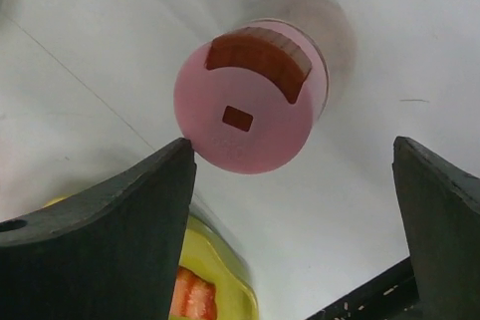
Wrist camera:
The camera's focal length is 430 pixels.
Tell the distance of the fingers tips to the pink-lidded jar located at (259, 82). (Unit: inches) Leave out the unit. 1.2
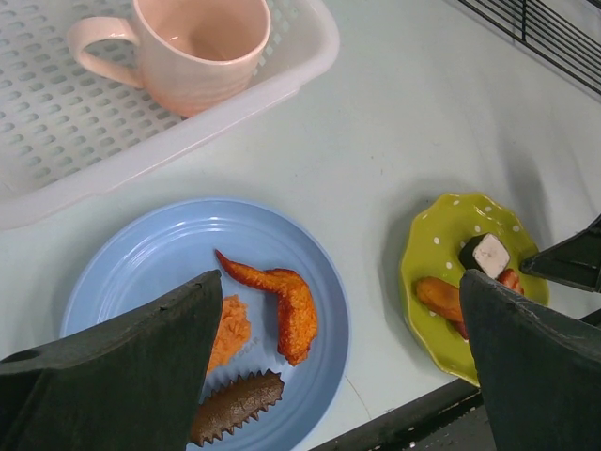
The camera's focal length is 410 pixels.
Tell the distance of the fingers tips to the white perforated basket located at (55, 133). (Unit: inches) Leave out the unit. 10.4
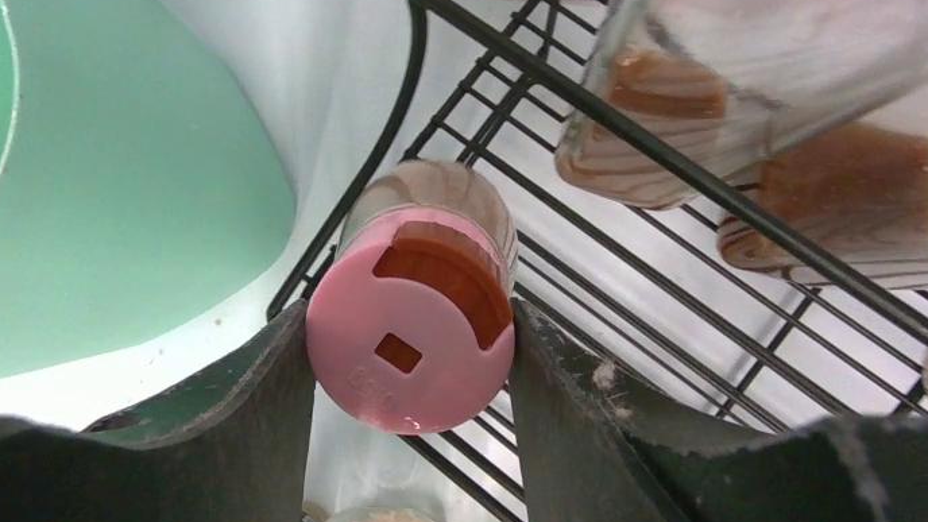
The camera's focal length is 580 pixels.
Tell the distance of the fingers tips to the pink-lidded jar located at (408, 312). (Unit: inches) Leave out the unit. 1.1
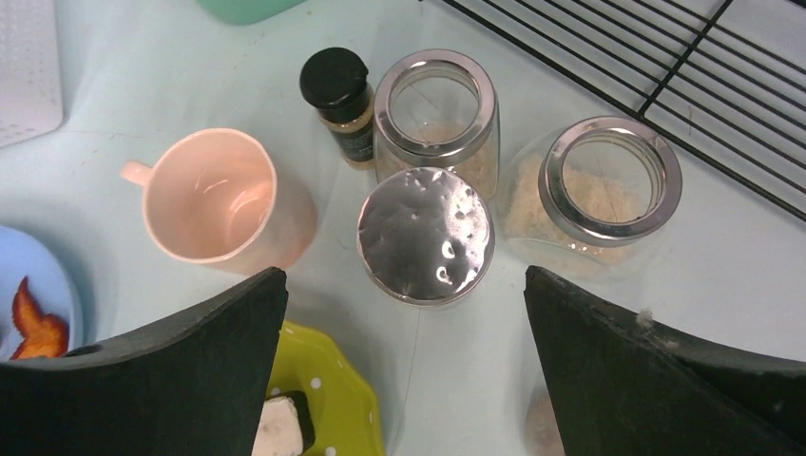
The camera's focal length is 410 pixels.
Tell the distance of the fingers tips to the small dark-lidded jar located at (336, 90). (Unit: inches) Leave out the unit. 5.4
